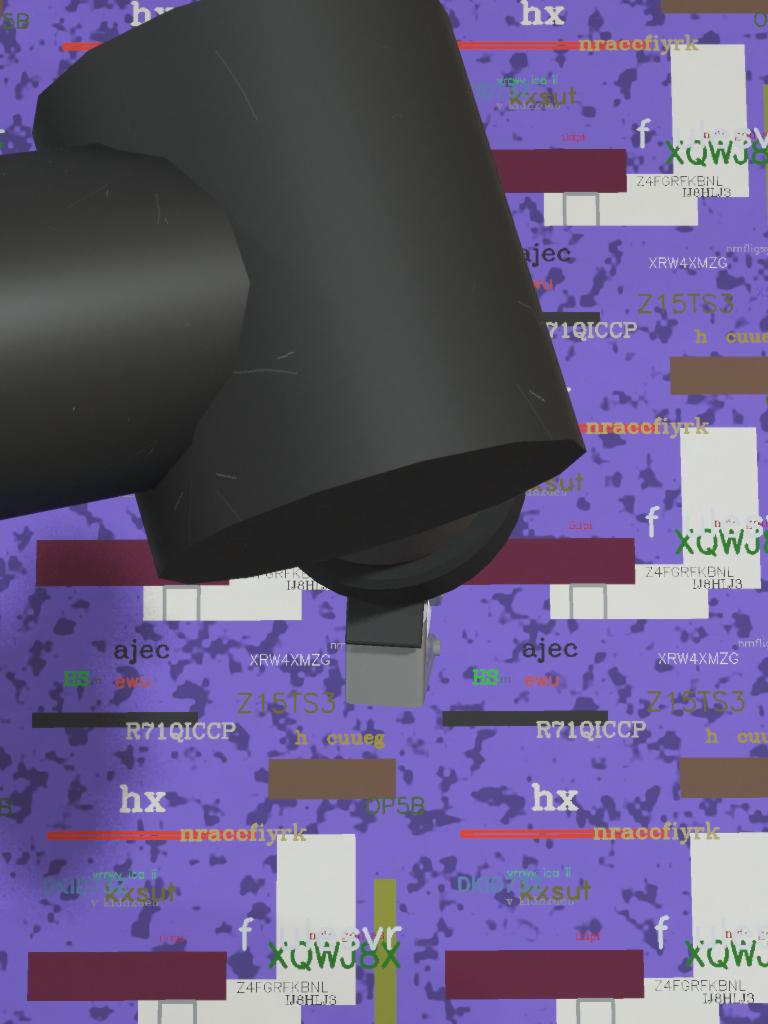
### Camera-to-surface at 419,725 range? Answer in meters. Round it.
0.94

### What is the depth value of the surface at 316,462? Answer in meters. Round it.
0.35

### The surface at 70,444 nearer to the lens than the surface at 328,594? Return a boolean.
True

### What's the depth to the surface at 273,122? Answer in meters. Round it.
0.36

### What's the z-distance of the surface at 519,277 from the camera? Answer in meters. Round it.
0.37

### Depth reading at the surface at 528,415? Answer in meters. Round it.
0.36

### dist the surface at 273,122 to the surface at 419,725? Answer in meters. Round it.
0.60

